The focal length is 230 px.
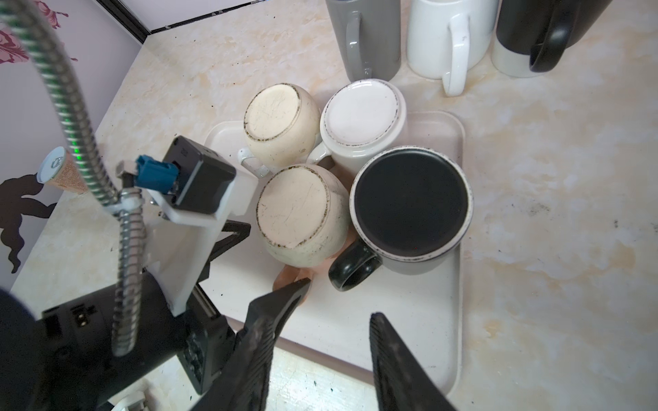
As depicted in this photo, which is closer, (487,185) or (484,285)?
(484,285)

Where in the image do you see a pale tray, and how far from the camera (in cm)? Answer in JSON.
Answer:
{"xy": [427, 320], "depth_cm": 21.0}

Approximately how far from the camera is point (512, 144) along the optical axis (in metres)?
0.24

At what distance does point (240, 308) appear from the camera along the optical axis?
0.28 m

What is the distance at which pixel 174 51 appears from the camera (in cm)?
57.2

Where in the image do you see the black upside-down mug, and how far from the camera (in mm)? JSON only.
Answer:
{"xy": [410, 210], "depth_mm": 156}

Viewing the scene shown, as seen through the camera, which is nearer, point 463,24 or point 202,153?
point 202,153

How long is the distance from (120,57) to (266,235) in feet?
2.65

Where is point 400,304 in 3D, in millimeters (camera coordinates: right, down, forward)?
(78, 99, 222)

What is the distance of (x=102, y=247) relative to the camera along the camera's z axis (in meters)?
0.41

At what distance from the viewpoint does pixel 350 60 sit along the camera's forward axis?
24.5cm

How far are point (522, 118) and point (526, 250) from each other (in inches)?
5.19

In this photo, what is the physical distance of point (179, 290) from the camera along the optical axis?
143mm

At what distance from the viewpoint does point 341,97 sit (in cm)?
22.9

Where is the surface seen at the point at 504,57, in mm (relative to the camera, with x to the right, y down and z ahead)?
(205, -142, 253)

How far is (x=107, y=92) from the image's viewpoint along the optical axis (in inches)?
25.10

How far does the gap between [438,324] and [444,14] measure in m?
0.28

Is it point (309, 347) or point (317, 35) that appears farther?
point (317, 35)

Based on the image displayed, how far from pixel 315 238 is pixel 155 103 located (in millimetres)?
545
